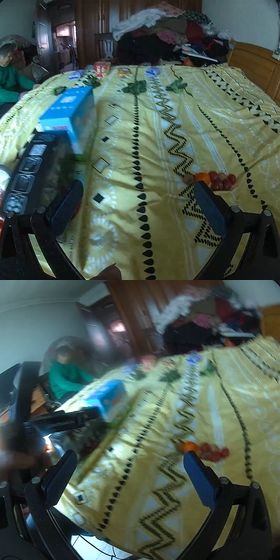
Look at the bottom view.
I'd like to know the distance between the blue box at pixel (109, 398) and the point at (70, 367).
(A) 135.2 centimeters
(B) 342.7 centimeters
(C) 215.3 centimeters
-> (A)
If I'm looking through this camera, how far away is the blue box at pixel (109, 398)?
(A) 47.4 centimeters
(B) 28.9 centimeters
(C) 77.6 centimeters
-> (A)
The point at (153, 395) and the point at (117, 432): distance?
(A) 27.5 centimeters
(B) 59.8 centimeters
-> (A)
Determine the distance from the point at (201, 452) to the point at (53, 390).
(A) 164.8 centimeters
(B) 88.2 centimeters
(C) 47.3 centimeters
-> (A)
